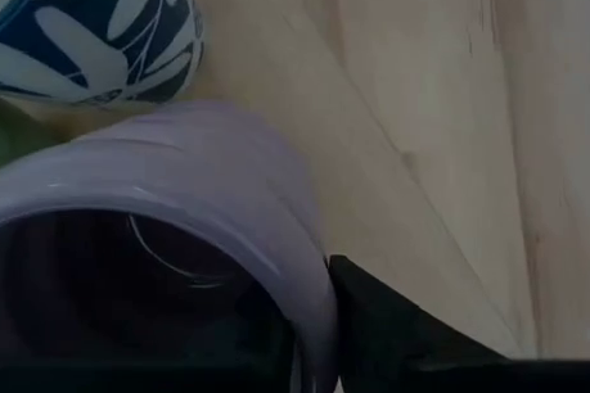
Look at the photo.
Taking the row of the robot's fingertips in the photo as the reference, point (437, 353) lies below it.
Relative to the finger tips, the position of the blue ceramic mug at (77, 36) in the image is higher.
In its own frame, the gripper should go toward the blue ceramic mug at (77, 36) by 6.3 cm to the left and 6.0 cm up.
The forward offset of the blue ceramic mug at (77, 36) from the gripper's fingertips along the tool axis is 2.0 cm.
